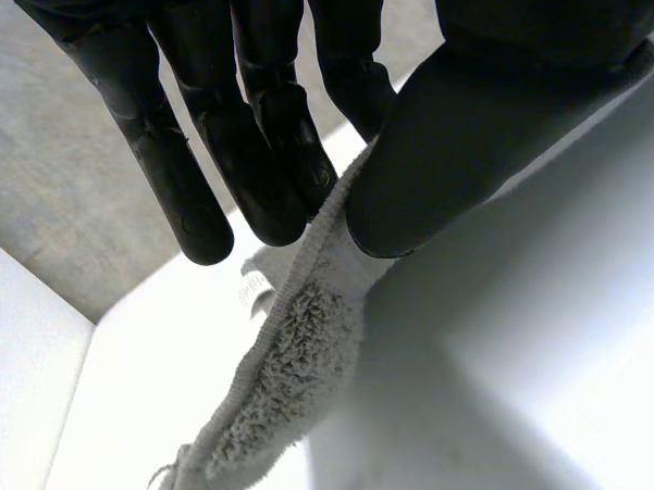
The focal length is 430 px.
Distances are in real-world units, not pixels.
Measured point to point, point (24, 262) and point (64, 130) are 20.9cm apart.
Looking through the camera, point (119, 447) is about 37.3cm away.
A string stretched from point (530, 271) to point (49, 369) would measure 55.1cm.
